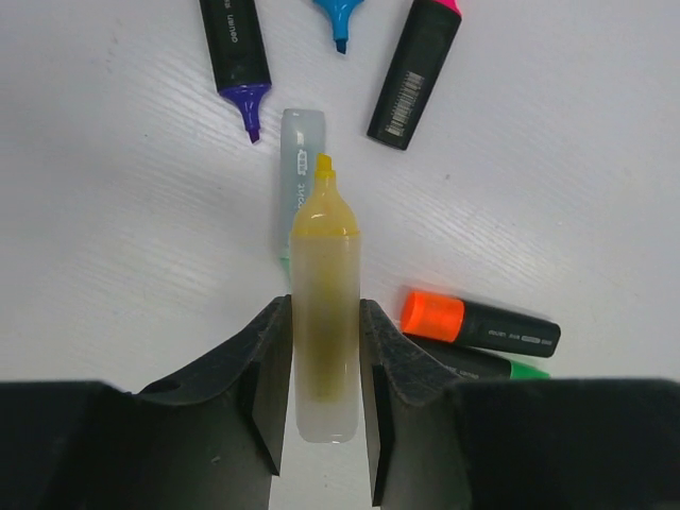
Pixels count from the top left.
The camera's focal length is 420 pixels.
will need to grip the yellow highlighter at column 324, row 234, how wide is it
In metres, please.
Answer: 0.024 metres
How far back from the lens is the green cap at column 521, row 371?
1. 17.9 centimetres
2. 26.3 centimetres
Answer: 2
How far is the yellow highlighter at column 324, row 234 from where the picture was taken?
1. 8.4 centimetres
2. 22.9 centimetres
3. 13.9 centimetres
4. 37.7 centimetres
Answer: 3
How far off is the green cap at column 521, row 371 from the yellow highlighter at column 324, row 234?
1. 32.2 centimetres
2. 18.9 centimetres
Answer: 2
